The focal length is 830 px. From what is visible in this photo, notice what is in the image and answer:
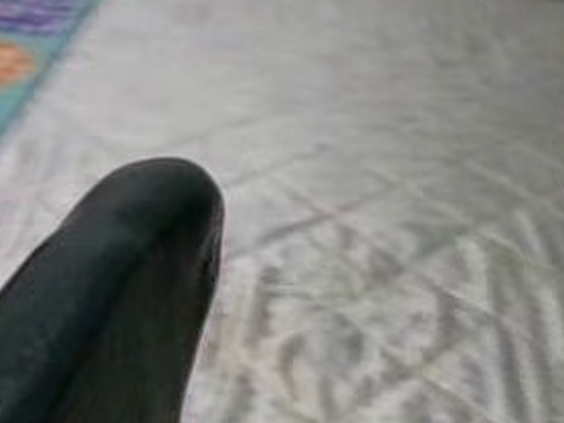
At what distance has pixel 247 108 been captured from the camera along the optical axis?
0.953m

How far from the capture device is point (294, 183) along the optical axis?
0.827 m

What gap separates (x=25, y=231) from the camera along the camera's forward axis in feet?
2.435

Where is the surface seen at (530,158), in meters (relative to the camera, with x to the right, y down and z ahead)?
(0.282, -0.058, 0.908)

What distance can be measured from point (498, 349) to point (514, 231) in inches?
6.94

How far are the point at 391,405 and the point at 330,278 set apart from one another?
147mm

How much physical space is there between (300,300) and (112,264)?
1.987ft

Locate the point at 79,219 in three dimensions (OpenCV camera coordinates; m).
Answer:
(-0.019, 0.001, 0.086)

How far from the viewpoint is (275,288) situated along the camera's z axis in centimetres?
68.9

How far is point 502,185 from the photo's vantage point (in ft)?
2.804

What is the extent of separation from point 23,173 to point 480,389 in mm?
469

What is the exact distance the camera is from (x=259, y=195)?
2.643ft

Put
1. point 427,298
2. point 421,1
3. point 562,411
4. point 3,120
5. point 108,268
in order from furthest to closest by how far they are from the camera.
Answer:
1. point 421,1
2. point 3,120
3. point 427,298
4. point 562,411
5. point 108,268

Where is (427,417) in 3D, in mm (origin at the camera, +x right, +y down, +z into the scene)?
(102, 145, 579)

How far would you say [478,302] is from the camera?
68.7cm

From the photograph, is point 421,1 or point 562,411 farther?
point 421,1

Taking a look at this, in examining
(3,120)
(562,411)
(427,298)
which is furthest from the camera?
(3,120)

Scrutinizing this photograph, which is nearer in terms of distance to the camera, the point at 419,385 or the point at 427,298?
the point at 419,385

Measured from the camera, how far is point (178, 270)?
3.52 inches

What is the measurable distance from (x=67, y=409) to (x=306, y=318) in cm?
60.1

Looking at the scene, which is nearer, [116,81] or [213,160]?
[213,160]

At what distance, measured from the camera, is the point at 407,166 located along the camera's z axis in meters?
0.871

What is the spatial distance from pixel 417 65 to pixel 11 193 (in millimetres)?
555
